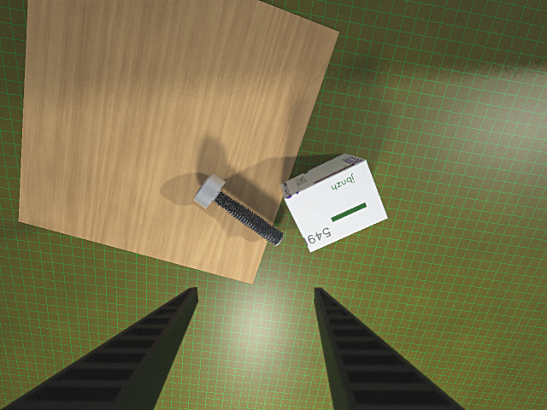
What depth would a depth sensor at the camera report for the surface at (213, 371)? approximately 0.305 m
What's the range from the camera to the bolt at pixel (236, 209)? approximately 0.225 m
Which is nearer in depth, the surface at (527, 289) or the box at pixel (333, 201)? the box at pixel (333, 201)
